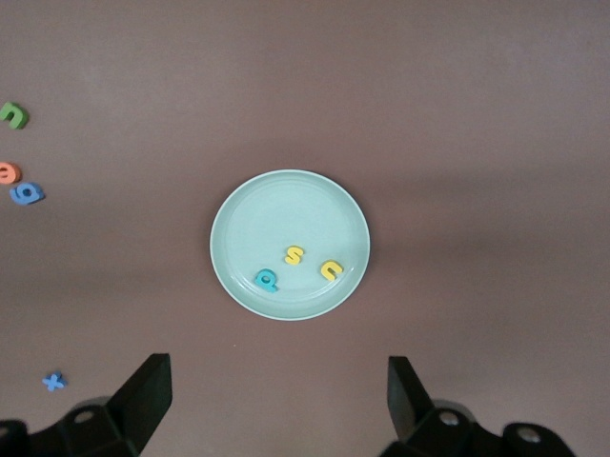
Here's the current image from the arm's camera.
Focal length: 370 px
Which would the camera see as farther away: pixel [163, 439] or pixel [273, 159]? Format: JSON
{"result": "pixel [163, 439]"}
Of pixel [45, 79] and pixel [156, 437], which has the smaller depth? Format: JSON
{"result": "pixel [45, 79]"}
Estimate how far from the lens pixel [215, 437] is. Use m. Format: JSON
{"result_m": 0.574}
Checking: how far is pixel [370, 17] from my camera right now in m? Format: JSON
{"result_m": 0.409}
Roughly how far is pixel [163, 439] from pixel [273, 159] in the actual scene in m? Format: JSON
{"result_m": 0.472}
need distance pixel [215, 437] to pixel [360, 326]
Use m. Format: JSON
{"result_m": 0.295}
Compute the norm of the vector from pixel [156, 437] to pixel [45, 79]. Use m. Format: JSON
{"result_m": 0.527}
Estimate the distance between the camera and pixel [360, 326]. Use m. Format: JSON
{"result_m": 0.519}
